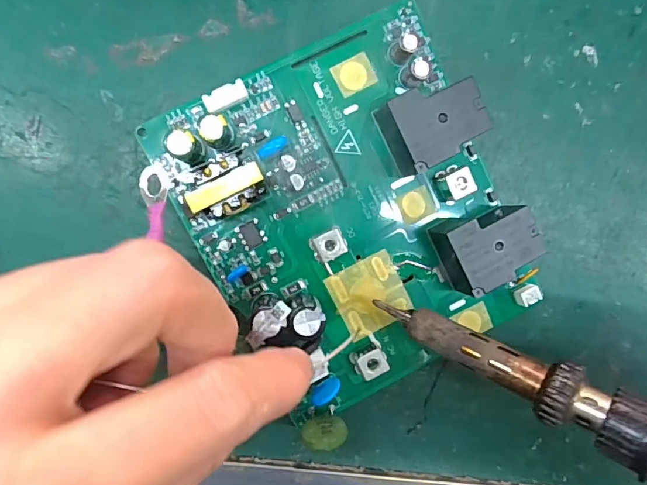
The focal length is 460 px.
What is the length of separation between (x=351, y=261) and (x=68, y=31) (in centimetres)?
12.9

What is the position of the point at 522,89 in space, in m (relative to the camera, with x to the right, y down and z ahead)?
(0.080, -0.061, 0.186)

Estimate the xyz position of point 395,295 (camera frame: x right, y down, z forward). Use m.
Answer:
(0.029, 0.021, 0.182)

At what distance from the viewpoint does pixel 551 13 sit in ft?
0.609

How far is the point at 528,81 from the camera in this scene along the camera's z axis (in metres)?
0.186

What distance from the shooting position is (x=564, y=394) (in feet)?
0.394

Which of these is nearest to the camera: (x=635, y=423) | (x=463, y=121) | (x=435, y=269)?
(x=635, y=423)

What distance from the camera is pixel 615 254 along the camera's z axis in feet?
0.632

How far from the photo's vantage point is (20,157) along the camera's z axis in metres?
0.169

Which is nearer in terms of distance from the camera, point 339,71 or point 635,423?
point 635,423

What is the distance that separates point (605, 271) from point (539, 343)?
4.2 centimetres

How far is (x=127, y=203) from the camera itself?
0.173 m

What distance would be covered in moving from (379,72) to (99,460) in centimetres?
15.2

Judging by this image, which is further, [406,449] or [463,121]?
[406,449]

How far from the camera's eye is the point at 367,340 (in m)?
0.182

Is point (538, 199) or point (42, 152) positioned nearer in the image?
point (42, 152)

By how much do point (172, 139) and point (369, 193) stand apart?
0.072 meters

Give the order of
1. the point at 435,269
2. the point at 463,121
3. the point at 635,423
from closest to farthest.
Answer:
the point at 635,423 < the point at 463,121 < the point at 435,269

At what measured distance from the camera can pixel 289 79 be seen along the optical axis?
6.82 inches

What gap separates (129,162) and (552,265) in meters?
0.172

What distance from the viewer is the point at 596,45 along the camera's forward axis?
0.187 metres

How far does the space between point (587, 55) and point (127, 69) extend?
0.584 feet

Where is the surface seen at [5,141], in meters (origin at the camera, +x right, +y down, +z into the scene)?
(-0.112, -0.035, 0.168)
